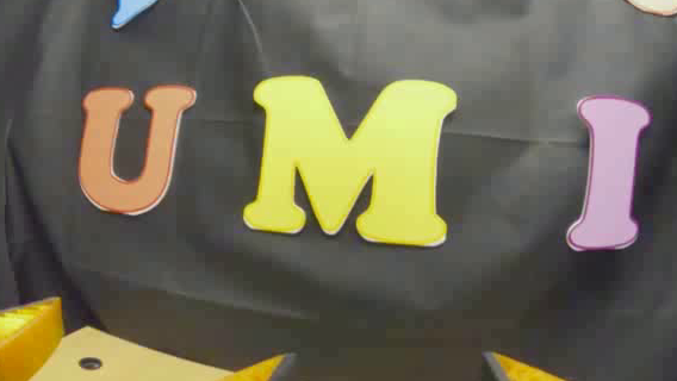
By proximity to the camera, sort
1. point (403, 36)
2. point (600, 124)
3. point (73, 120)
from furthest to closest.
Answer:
point (73, 120)
point (403, 36)
point (600, 124)

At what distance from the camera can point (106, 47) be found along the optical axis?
2.406ft

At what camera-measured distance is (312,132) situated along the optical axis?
66.3 centimetres

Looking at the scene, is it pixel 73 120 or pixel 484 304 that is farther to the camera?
pixel 73 120

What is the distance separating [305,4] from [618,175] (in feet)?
2.29

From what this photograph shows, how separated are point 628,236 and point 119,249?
99.8 centimetres

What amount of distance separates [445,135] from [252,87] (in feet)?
1.23

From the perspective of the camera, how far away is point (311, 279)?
65.1 cm

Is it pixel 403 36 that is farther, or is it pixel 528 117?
pixel 403 36

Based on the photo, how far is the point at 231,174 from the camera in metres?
0.69

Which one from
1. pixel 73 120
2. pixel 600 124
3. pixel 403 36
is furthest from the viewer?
pixel 73 120

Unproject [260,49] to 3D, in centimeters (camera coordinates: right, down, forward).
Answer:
(-16.0, -31.3, 69.8)

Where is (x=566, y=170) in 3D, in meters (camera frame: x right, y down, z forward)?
(0.381, -0.040, 0.560)

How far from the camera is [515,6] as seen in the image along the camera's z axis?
61.1 cm

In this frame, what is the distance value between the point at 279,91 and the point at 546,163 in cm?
49.5

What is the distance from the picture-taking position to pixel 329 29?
0.68 meters

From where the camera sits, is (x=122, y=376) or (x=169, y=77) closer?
(x=122, y=376)

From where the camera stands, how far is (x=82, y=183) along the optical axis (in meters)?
0.72

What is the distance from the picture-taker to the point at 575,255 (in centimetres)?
55.9

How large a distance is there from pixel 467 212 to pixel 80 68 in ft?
3.08

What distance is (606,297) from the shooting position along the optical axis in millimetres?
549

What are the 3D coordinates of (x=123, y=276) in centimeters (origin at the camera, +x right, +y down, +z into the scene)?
(-46.9, 20.3, 71.0)

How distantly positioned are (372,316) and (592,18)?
79.4 cm
